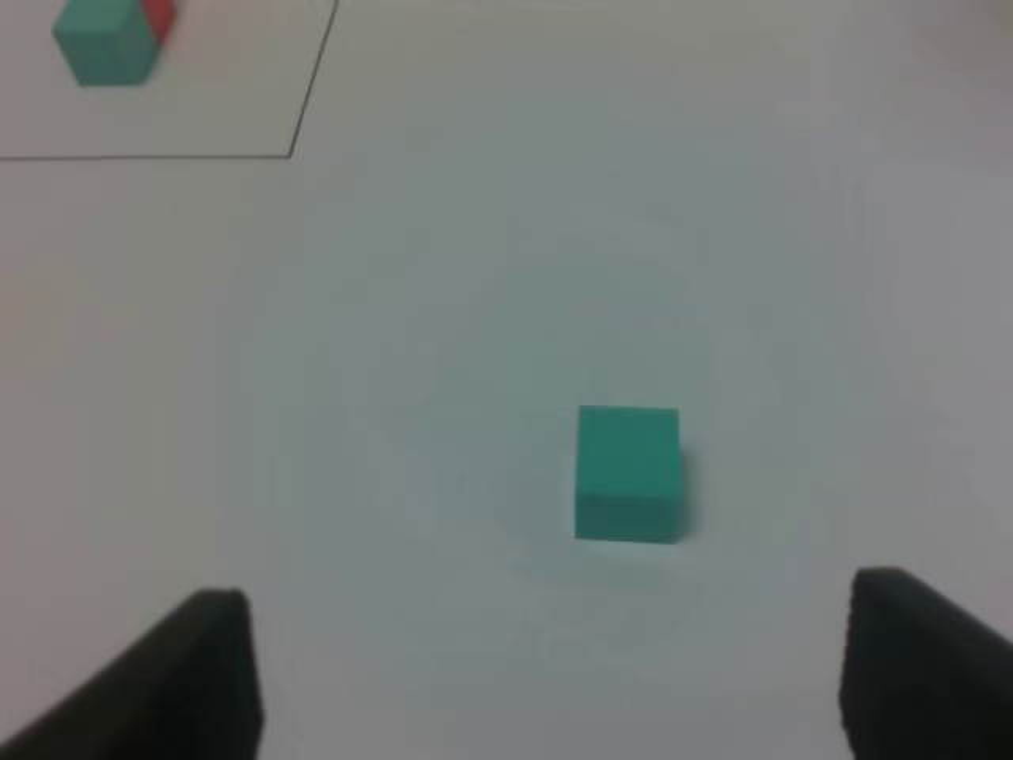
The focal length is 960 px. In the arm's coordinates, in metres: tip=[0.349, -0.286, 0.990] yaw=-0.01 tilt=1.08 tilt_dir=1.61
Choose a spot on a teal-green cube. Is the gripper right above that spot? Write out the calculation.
Teal-green cube: pixel (627, 447)
Spot straight below the gripper: below the image
Offset right in the image ≈ 0.037 m
Offset up in the image ≈ 0.164 m
Image right, in the arm's axes = (cos(yaw), sin(yaw)) = (cos(-0.01), sin(-0.01)) = (1.000, -0.010)
Image up, in the arm's axes = (-sin(yaw), cos(yaw)) = (0.010, 1.000)
Move = offset right × image right + offset up × image up = 0.037 × (1.000, -0.010) + 0.164 × (0.010, 1.000) = (0.039, 0.164) m
Target = tip + move = (0.349, -0.286) + (0.039, 0.164) = (0.388, -0.122) m
Distance to move = √(0.039² + 0.164²) = 0.169 m
Lined up (within 0.02 m)? 0.169 ≥ 0.02, so no
